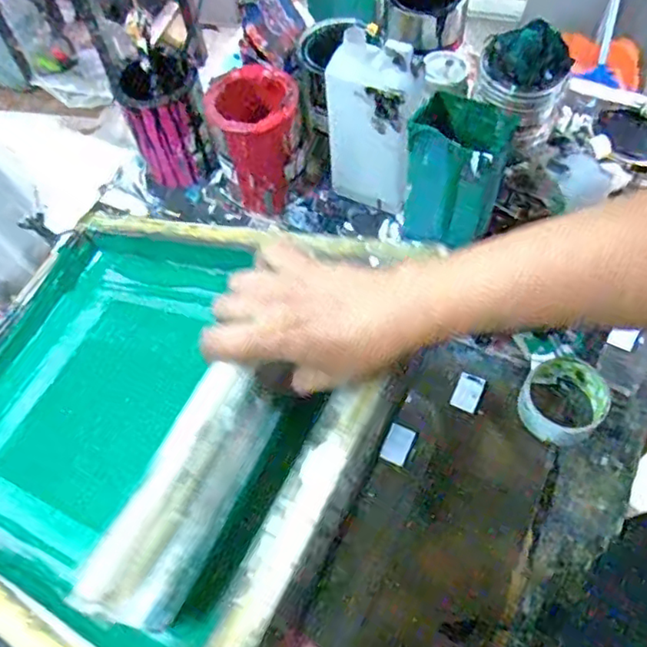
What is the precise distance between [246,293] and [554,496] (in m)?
0.41

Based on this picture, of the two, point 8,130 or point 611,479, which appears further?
point 8,130

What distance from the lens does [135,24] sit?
2.514ft

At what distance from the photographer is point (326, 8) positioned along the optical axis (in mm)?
808

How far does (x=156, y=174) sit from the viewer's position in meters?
0.85

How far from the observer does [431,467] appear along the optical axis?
652 mm

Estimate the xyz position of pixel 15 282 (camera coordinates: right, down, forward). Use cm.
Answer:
(-44.8, -6.0, 89.1)

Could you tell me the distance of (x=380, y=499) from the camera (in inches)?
25.10

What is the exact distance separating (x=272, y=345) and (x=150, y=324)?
32.0cm

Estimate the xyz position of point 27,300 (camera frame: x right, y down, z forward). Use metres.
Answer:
(-0.348, -0.027, 0.718)

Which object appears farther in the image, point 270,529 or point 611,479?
point 611,479

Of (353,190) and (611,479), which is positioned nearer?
(611,479)

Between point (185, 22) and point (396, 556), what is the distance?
203.4 centimetres

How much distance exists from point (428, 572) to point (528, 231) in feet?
1.24

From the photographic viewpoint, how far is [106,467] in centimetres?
57.9

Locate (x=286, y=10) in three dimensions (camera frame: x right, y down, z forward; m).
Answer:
(-0.047, -0.392, 0.765)

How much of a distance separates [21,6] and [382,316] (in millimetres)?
2012

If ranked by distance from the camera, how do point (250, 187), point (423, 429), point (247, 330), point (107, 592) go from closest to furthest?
point (107, 592) < point (247, 330) < point (423, 429) < point (250, 187)

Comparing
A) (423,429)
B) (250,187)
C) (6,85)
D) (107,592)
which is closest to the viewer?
(107,592)

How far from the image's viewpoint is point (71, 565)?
1.656 feet

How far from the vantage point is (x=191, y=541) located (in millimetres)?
407

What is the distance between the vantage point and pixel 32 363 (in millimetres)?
694
